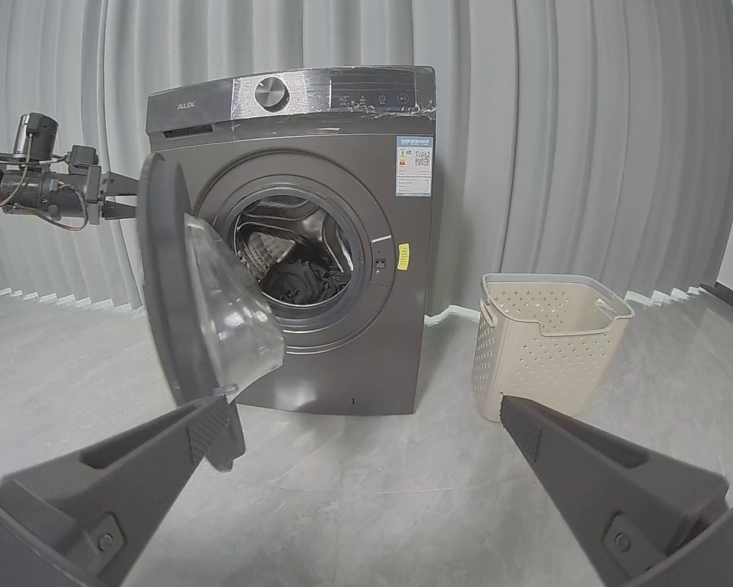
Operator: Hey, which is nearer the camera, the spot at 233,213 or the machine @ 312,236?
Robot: That would be the spot at 233,213.
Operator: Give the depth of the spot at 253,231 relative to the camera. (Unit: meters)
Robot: The depth is 0.881 meters.
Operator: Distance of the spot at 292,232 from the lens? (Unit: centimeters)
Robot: Looks like 86.9 centimeters.
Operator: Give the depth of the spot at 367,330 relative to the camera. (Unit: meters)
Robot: The spot at 367,330 sits about 0.666 meters away.
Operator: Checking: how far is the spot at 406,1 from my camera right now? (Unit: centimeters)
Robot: About 72.9 centimeters.
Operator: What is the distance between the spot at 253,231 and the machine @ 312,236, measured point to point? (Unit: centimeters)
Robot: ~19.6 centimeters
